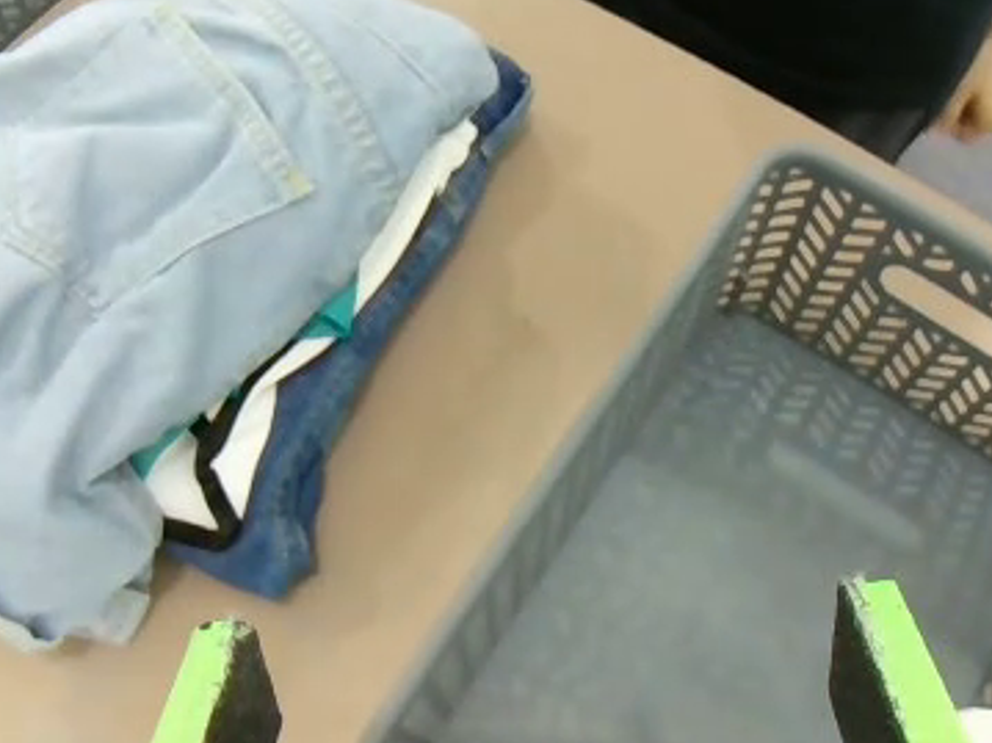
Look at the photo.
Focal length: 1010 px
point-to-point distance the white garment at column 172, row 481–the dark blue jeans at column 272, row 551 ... 5.1 cm
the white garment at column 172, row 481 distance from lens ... 38.8 cm
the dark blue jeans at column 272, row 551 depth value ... 39.0 cm
